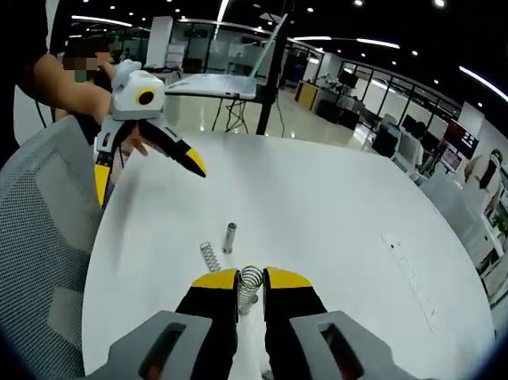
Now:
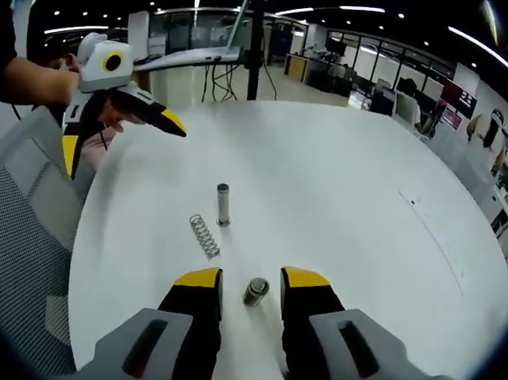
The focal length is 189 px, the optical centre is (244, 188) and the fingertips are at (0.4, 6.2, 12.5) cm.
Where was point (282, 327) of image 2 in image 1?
[264, 328]
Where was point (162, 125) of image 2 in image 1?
[185, 163]
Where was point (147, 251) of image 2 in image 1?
[160, 269]
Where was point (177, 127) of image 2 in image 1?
[198, 168]
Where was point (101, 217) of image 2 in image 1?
[119, 235]
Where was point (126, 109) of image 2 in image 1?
[153, 140]
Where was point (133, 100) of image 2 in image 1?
[160, 134]
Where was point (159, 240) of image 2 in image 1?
[172, 260]
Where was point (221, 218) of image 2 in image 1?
[226, 247]
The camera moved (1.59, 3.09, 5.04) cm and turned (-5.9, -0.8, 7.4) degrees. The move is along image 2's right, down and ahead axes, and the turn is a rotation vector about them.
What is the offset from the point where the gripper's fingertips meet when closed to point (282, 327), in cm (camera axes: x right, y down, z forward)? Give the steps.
Same point in image 1: (264, 328)
Lens distortion: too large to triangulate
Depth by eye ≈ 13.9 cm
Right of the camera ≈ 3.5 cm
Down from the camera ≈ 13.1 cm
From the fingertips = (right, down, depth) - fingertips = (3.5, 13.1, 13.9) - (0.4, 6.2, 12.5) = (3.1, 6.9, 1.4) cm
Between the fingers? no
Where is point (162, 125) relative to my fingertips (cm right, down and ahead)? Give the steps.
Same point in image 1: (185, 163)
Lens distortion: too large to triangulate
Depth by eye ≈ 22.4 cm
Right of the camera ≈ -10.9 cm
Down from the camera ≈ -8.3 cm
From the fingertips = (right, down, depth) - fingertips = (-10.9, -8.3, 22.4) - (0.4, 6.2, 12.5) = (-11.3, -14.5, 9.9) cm
Between the fingers? no
